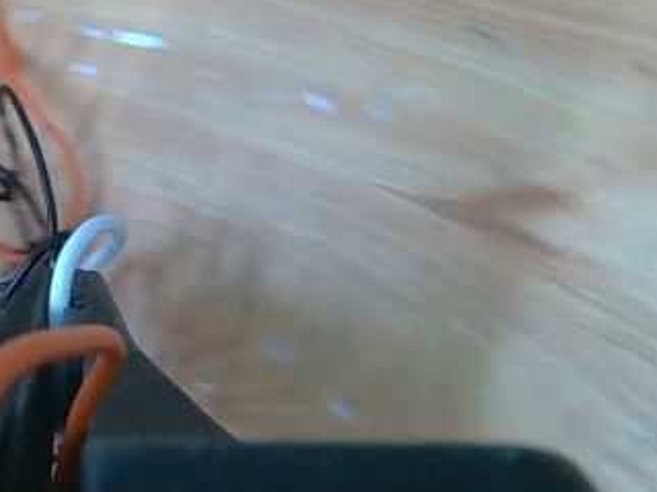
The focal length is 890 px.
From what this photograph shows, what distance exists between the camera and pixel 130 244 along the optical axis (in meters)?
0.170

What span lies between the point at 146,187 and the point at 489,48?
6.6 cm

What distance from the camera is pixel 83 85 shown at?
172mm

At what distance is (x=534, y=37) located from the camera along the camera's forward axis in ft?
0.514

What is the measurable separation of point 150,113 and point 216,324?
4.3cm

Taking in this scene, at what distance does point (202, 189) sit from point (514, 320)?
2.30 inches

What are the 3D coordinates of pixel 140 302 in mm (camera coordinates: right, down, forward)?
(-36, 11, 169)

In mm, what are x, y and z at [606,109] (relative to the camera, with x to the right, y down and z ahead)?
(43, -22, 155)

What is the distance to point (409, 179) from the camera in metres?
0.160

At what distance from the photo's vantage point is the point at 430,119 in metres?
0.160

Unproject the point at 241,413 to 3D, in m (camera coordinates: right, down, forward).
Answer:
(-0.016, 0.031, 0.165)

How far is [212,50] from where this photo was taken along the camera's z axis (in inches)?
6.58

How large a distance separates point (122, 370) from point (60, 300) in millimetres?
32

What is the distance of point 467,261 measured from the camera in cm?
15.8

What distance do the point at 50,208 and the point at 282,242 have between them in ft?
0.155

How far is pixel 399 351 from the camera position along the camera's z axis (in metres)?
0.160

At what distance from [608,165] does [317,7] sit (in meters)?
0.055

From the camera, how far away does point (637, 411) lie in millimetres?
154
